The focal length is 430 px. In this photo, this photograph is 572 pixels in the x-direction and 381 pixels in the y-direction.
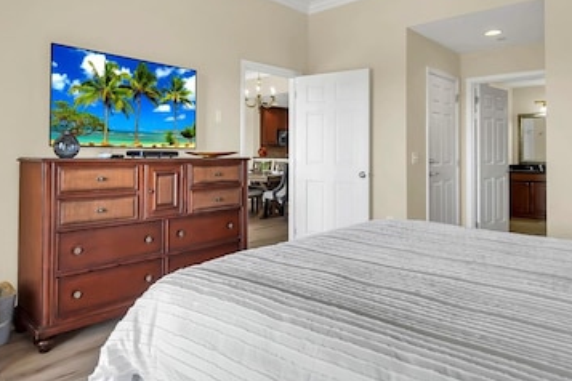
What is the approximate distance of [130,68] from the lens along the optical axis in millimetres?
3104

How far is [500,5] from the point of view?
366cm

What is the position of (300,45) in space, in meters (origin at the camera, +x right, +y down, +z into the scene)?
(0.15, -1.70, 4.82)

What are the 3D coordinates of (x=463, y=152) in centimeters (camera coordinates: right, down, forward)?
(215, -50, 545)

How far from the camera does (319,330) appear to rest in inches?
40.8

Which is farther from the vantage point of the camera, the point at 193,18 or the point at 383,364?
the point at 193,18

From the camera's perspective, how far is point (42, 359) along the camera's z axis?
7.43 ft

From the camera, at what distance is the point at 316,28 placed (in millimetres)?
4831

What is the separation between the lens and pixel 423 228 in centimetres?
233

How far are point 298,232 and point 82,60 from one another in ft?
9.28

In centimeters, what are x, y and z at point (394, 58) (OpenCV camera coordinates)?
(107, -134, 426)

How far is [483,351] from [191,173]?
2.34m

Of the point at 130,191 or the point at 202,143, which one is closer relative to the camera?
the point at 130,191

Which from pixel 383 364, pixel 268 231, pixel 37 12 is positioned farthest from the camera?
pixel 268 231

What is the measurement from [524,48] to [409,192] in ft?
7.64

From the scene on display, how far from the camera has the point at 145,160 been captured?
268 centimetres

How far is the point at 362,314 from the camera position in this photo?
1.12 meters

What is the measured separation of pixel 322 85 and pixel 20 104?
2.99 meters

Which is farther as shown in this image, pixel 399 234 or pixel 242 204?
pixel 242 204

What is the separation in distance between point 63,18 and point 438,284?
2.82 meters

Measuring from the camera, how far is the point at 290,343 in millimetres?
1033

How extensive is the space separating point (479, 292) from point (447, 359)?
1.61ft

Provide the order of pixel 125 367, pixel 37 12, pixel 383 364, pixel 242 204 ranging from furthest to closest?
pixel 242 204 → pixel 37 12 → pixel 125 367 → pixel 383 364
